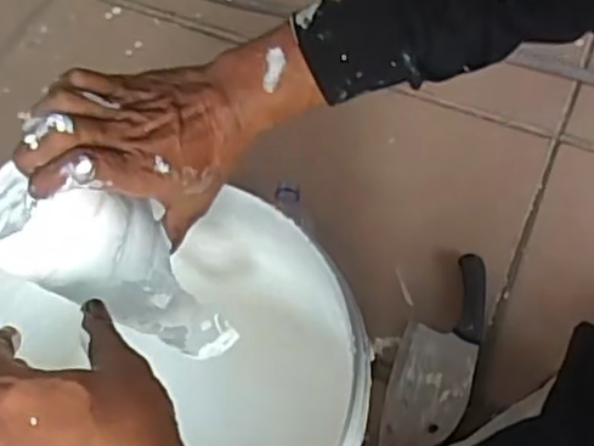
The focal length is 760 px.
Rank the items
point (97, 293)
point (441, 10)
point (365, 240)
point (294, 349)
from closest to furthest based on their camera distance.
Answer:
point (441, 10) < point (97, 293) < point (294, 349) < point (365, 240)

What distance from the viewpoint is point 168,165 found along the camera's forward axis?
474 mm

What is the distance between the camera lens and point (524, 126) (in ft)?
3.311

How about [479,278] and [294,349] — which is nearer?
[294,349]

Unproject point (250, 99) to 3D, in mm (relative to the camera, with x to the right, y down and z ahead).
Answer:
(-29, -80, 496)

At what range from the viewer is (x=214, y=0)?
115.9cm

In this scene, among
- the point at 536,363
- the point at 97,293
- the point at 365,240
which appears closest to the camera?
the point at 97,293

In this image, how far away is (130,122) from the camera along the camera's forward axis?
0.470 m

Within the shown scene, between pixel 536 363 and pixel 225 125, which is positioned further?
pixel 536 363

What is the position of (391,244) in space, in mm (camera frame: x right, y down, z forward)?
(119, 27, 934)

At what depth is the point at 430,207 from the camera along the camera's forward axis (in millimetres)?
961

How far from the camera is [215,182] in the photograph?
50.6 cm

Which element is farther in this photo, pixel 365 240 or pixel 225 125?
pixel 365 240

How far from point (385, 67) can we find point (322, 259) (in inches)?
5.60

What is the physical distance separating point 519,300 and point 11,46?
32.09 inches

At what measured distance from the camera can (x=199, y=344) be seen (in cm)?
57.0

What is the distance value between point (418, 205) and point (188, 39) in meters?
0.444

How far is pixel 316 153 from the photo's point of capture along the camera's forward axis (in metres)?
0.963

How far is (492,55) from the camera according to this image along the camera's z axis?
0.478m

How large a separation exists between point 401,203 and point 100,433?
2.139 feet

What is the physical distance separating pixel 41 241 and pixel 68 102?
0.083 m

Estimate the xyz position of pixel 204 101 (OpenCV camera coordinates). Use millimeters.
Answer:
(-58, -78, 496)

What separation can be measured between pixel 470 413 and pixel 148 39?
71.2 cm
